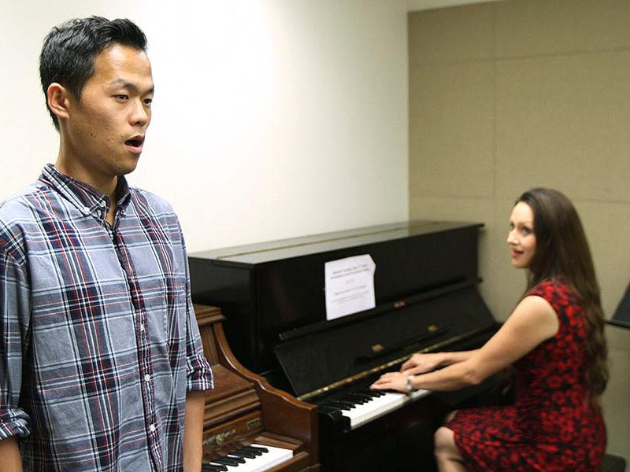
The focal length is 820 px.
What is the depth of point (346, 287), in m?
3.354
